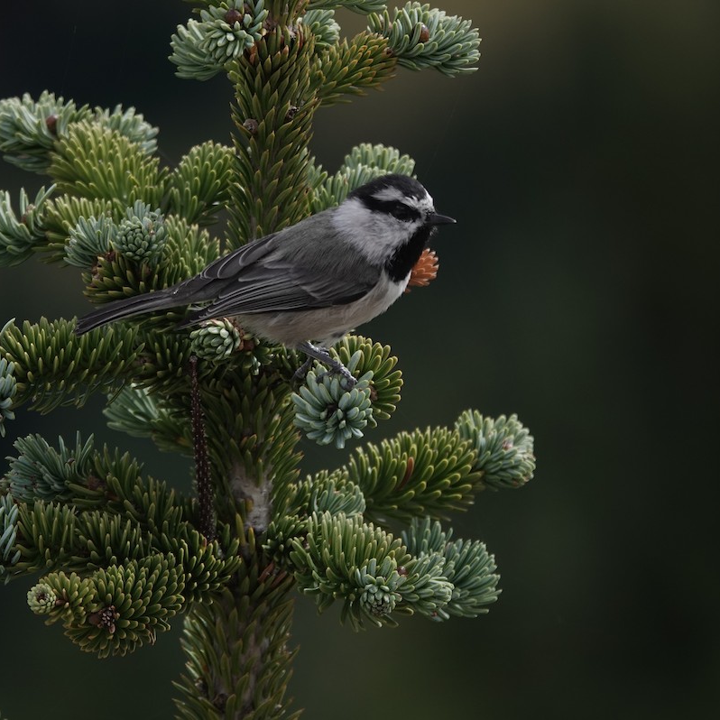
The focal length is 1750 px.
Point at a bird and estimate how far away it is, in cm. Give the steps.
Position in the image: (307, 274)
Endpoints: (76, 332), (453, 222)
Span in pixels = sqrt((453 - 76)^2 + (332 - 222)^2) = 393 px
Actual span: about 12.5 cm
Depth = focal length * actual span / span in pixels = 1750 * 12.5 / 393 = 55.7 cm
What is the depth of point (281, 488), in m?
0.523
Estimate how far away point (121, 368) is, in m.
0.504
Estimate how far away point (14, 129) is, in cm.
56.4
